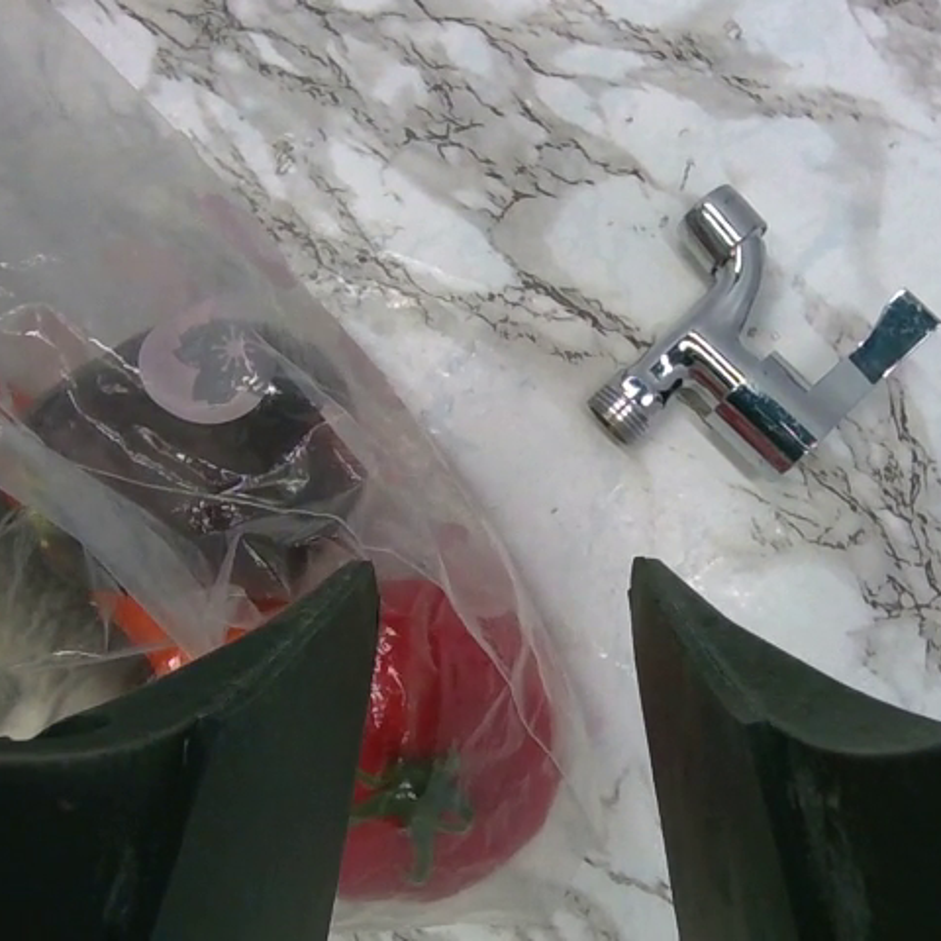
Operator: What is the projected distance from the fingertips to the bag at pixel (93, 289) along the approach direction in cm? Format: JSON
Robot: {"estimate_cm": 13.1}
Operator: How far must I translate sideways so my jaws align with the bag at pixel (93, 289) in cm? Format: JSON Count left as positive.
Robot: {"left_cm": 13.9}
